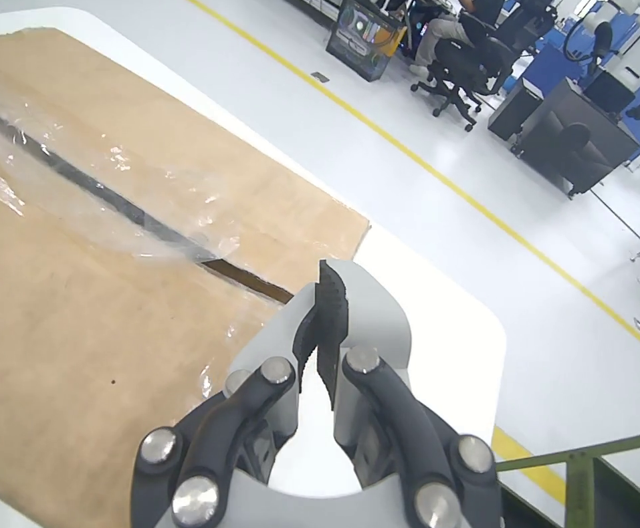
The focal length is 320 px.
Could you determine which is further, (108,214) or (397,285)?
(397,285)

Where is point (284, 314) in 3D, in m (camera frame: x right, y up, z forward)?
(-0.013, -0.017, 0.109)

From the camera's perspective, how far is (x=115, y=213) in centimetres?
18.0

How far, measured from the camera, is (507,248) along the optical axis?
2.141 metres

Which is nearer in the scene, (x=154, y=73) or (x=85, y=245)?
(x=85, y=245)

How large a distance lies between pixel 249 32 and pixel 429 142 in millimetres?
1600

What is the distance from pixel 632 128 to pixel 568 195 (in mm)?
828

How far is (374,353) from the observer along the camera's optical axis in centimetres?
8.5

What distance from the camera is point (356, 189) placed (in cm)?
178.4

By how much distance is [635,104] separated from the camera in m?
2.808

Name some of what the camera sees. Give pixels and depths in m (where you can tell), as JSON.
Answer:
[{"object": "pale grey floor", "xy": [510, 165], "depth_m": 3.109}, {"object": "brown cardboard box", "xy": [75, 277]}, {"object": "white rounded bench", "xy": [443, 320], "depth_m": 0.468}]

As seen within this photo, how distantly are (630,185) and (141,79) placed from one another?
6167 millimetres

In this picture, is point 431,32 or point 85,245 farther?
point 431,32

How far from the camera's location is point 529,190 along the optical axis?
116.43 inches

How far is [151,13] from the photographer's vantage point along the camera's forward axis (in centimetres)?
201.5

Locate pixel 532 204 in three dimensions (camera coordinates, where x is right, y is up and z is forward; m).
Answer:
(1.882, 0.540, 2.784)

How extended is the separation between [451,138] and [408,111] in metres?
0.453

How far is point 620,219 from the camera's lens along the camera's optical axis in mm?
3623
